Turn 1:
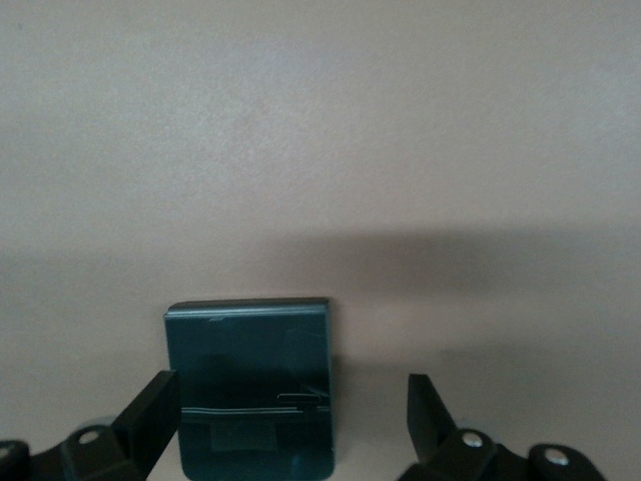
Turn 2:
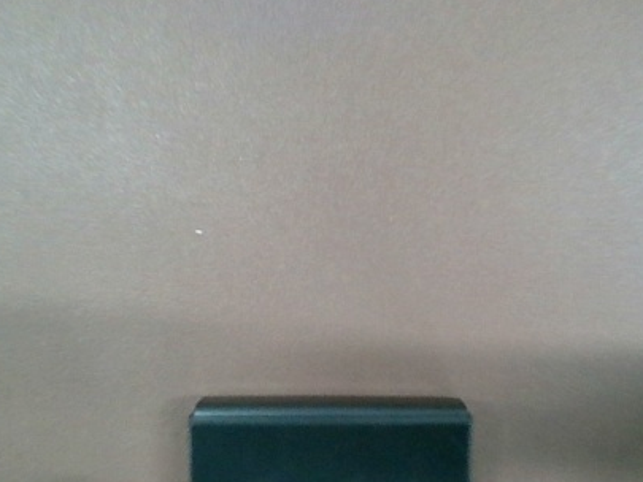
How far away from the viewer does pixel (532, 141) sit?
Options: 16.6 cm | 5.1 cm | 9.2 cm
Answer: 16.6 cm
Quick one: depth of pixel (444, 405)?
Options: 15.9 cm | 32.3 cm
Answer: 15.9 cm
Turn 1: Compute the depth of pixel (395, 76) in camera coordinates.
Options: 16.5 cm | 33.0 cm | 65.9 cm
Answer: 16.5 cm
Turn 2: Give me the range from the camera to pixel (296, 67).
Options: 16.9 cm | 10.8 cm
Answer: 16.9 cm
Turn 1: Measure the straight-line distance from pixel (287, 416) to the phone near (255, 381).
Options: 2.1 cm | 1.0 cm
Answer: 2.1 cm
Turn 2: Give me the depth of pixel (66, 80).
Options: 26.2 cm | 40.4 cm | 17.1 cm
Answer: 17.1 cm
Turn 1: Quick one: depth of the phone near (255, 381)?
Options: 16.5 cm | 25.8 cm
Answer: 16.5 cm
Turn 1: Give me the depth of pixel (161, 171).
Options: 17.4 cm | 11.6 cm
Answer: 17.4 cm
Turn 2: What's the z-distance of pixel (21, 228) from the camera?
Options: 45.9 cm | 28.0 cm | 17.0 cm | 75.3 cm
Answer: 17.0 cm
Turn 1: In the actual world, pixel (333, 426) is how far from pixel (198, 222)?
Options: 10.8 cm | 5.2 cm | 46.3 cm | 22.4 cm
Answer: 10.8 cm
